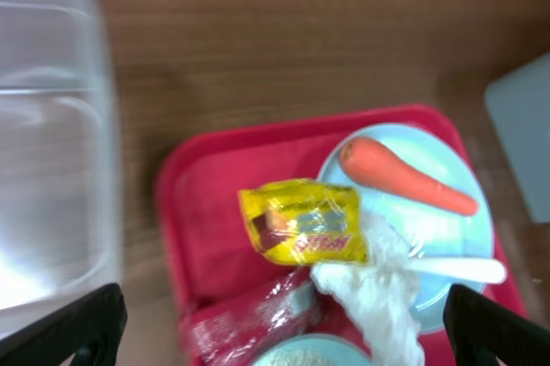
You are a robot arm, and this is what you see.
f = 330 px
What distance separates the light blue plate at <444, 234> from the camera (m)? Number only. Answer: 0.316
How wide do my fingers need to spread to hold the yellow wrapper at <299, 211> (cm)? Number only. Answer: 5.4
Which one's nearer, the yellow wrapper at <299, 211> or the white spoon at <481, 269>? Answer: yellow wrapper
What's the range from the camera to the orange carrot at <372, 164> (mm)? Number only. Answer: 276
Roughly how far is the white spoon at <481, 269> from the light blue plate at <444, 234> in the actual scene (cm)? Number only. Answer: 4.4
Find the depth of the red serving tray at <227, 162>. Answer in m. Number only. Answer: 0.279
